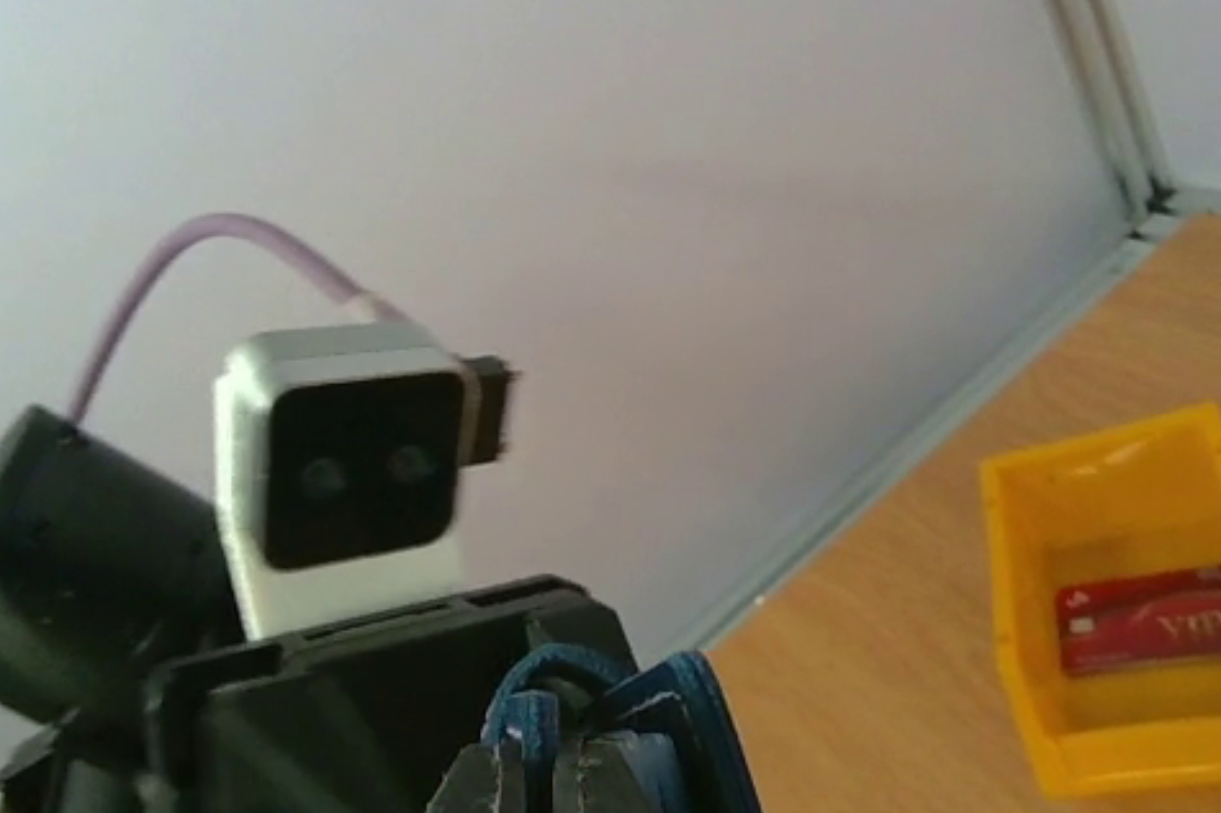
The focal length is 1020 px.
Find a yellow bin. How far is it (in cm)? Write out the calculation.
Location: (1152, 495)
Edges: (1102, 432), (1191, 784)
Apparent size = sqrt((1191 - 1102)**2 + (784 - 432)**2) = 363 px
True size ~ 18.1 cm
Depth = focal length * true size / apparent size = 1020 * 18.1 / 363 = 50.9 cm
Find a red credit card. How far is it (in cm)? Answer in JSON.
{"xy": [1183, 613], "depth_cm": 51.6}
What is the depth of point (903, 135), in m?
0.699
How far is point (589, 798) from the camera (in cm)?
7.7
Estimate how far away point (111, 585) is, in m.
0.246
